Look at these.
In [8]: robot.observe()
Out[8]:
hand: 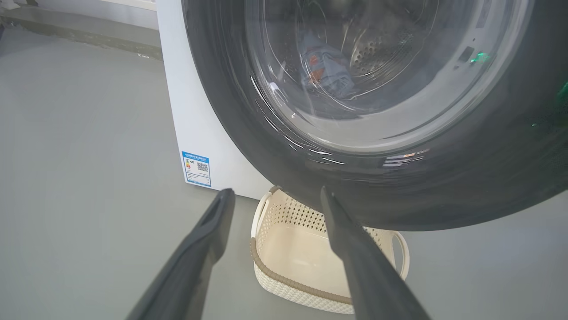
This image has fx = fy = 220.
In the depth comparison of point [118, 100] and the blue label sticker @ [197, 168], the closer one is the blue label sticker @ [197, 168].
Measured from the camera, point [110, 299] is 361 mm away.
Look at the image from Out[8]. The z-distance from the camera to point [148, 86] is 784 mm.
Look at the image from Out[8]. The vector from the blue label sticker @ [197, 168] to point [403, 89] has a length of 463 mm.
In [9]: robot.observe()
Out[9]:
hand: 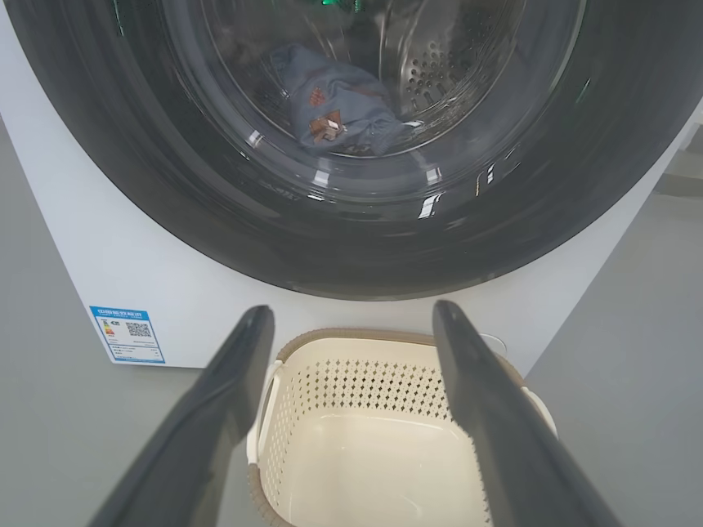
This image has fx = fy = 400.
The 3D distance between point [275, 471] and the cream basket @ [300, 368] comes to 106 mm.
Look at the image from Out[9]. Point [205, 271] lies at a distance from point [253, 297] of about 59 mm.
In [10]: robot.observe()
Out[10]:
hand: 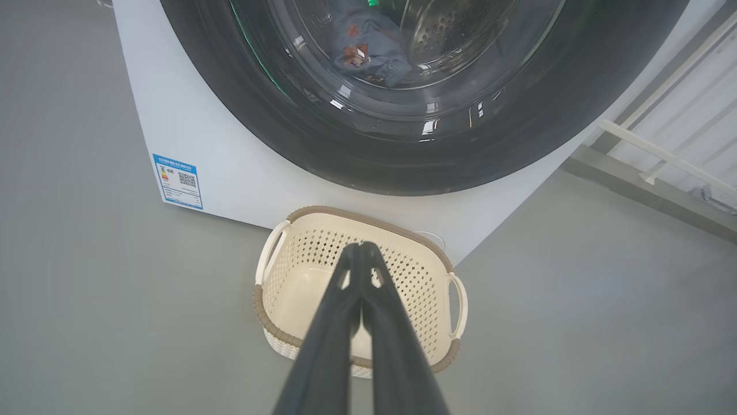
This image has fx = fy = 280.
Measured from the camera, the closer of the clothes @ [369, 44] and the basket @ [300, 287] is the clothes.
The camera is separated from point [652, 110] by 1113 mm.
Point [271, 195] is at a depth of 456 mm.
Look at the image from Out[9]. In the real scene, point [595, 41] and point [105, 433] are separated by 619 mm, point to point.
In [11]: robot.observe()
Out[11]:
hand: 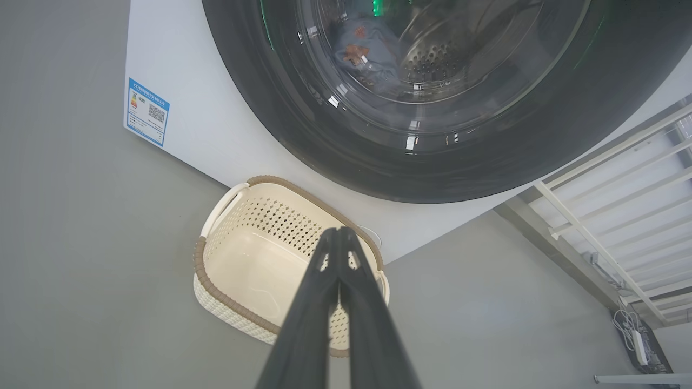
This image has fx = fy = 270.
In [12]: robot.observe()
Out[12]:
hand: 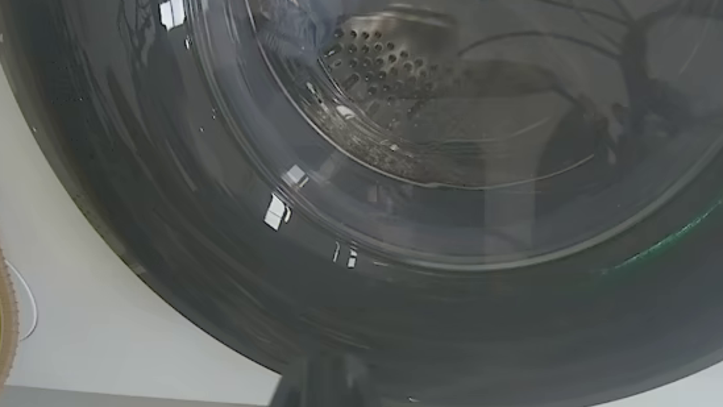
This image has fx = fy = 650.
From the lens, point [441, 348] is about 375 mm away.
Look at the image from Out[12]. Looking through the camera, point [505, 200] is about 374 mm away.
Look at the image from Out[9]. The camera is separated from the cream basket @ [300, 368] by 464 mm.
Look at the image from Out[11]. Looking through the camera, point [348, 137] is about 345 mm away.
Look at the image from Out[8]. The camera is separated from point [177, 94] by 397 mm.
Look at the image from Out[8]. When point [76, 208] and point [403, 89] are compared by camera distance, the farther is point [76, 208].
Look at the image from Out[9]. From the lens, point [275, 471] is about 420 mm away.
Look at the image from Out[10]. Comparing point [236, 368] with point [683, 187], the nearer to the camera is point [236, 368].
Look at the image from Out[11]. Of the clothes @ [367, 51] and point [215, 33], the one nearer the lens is point [215, 33].
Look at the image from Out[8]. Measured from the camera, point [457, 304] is 466 mm away.
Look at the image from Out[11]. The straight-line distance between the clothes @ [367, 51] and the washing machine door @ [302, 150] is 174 mm.
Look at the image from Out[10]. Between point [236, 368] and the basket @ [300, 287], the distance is 151 mm.
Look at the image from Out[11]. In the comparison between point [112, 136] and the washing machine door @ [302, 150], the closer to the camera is the washing machine door @ [302, 150].
